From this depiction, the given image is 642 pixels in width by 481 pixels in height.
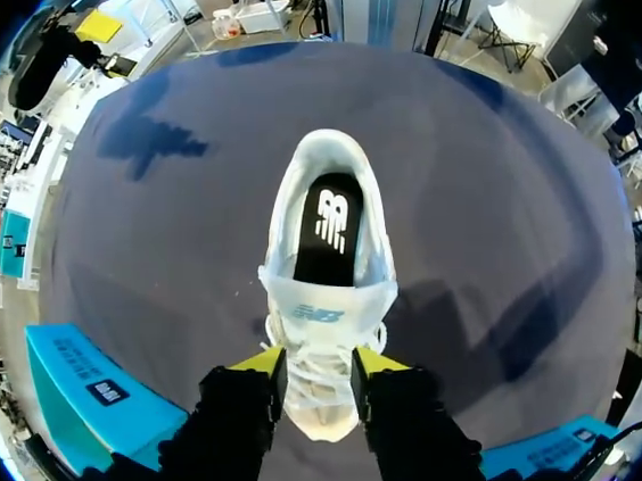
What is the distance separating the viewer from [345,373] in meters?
0.139

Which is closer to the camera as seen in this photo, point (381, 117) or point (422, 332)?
point (422, 332)

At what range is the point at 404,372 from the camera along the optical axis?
8.2 cm

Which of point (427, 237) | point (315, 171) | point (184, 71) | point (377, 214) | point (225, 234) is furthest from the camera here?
point (184, 71)

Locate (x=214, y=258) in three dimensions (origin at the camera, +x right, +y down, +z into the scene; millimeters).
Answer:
(-129, 21, 272)

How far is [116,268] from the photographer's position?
0.286 m

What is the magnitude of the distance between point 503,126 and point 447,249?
25.5 cm

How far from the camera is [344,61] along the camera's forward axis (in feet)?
1.056

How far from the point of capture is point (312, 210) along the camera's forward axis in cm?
21.6

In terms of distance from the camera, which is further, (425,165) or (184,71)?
(184,71)

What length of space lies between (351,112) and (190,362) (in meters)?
0.396

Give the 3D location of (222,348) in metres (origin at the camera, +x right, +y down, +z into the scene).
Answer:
(-0.118, 0.128, 0.250)

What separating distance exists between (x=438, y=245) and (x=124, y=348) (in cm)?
47.7

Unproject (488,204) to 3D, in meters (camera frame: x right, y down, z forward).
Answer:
(0.218, -0.051, 0.256)

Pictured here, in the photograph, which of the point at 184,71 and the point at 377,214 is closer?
the point at 377,214

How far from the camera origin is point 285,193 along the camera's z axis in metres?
0.192

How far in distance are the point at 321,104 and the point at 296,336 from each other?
0.989 ft

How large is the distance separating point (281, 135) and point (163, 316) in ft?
0.957

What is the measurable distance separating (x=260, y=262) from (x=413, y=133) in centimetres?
25.6

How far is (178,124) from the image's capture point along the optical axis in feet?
1.073

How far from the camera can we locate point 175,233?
11.20 inches

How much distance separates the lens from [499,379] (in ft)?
0.686

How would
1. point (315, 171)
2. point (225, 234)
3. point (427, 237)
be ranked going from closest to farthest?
point (315, 171)
point (427, 237)
point (225, 234)
